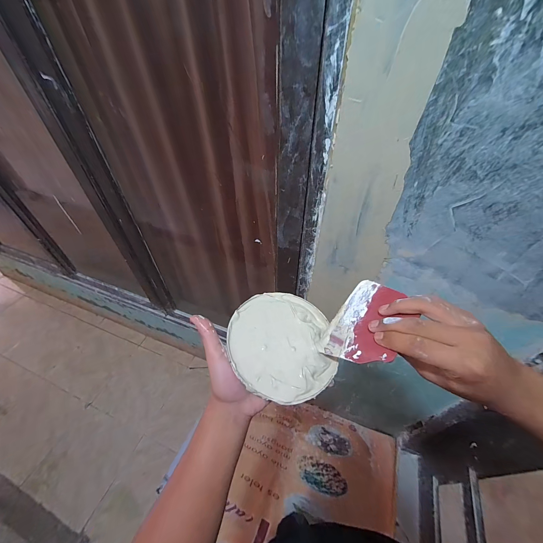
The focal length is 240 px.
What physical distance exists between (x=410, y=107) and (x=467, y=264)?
336mm

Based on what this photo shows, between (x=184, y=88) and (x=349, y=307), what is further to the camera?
(x=184, y=88)

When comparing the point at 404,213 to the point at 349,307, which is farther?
the point at 404,213

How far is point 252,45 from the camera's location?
583mm

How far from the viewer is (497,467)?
74.6 centimetres

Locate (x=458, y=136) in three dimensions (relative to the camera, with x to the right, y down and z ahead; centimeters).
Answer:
(29.2, -21.1, 38.2)

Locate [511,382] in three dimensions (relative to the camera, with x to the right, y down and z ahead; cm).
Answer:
(22.6, 10.4, 22.9)

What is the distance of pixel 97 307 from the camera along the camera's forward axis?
169.7cm

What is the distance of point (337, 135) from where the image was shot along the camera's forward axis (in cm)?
44.8

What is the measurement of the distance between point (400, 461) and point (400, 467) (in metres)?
0.024

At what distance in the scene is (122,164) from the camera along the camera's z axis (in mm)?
863

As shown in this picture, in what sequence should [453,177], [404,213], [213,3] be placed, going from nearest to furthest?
[453,177]
[404,213]
[213,3]

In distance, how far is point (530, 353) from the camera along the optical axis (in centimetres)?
59.1

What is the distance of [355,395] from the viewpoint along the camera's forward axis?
108.3 centimetres

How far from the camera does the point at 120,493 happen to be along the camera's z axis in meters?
1.113

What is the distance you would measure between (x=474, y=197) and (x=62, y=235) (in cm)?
173.1

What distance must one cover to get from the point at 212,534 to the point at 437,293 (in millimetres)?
606

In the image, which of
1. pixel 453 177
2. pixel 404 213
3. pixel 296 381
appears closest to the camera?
pixel 296 381

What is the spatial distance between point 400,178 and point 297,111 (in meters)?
0.227

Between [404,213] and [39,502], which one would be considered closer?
[404,213]

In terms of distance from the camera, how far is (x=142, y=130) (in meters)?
0.838

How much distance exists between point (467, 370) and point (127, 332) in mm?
1908

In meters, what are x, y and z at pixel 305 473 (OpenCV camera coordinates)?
(0.163, 0.957, 1.157)
